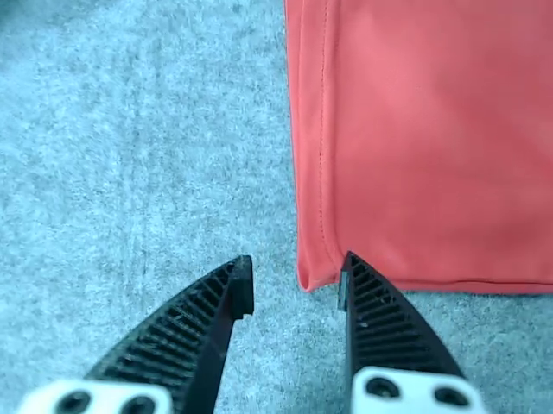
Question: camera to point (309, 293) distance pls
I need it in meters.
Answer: 0.194m

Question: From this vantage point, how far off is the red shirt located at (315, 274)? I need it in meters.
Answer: 0.185m

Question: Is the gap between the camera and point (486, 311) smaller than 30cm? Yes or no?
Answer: yes

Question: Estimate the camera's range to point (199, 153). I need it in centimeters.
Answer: 19.8cm

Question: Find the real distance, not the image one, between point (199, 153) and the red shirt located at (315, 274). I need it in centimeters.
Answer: 8.3cm

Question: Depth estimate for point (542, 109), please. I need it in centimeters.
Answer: 18.0cm

